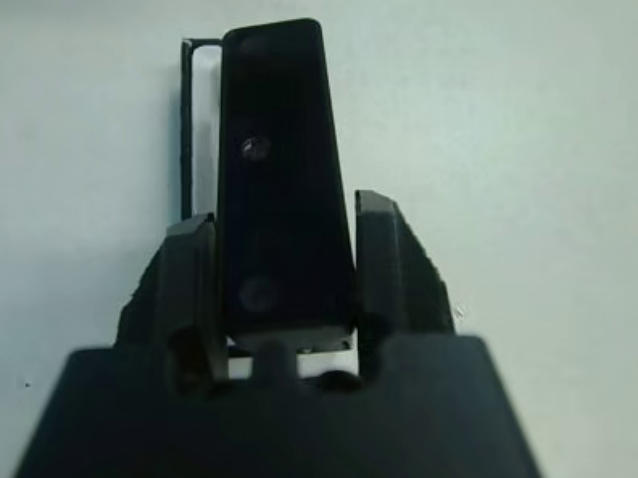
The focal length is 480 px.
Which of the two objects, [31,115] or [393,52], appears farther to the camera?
[393,52]

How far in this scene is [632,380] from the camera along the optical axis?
177mm

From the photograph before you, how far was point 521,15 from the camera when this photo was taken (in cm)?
21.8

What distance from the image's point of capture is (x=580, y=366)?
175 mm

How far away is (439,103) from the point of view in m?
0.198

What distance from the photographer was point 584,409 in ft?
0.561

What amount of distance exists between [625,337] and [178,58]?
7.80 inches

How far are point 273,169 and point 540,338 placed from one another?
4.84 inches

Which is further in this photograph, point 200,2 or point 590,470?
point 200,2

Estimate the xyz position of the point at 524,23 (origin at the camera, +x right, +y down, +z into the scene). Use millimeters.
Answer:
(91, -96, 217)

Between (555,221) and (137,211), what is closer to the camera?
(137,211)

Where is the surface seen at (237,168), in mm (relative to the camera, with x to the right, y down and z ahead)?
(-19, -16, 109)

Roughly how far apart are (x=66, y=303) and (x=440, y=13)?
190 mm

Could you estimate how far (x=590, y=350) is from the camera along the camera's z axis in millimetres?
178

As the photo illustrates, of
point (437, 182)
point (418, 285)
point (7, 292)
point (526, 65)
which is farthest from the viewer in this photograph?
point (526, 65)

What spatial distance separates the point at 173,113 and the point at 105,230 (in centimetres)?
5.1

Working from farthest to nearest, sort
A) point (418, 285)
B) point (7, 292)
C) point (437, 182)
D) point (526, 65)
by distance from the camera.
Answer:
point (526, 65), point (437, 182), point (7, 292), point (418, 285)

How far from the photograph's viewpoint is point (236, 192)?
0.347ft

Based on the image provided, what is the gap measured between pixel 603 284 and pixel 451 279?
5.9cm

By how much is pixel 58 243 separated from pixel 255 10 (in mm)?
122

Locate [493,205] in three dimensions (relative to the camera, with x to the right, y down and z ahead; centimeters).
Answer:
(6.7, -1.3, 18.8)

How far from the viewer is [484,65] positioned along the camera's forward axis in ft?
0.679

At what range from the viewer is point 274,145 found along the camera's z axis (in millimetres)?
111
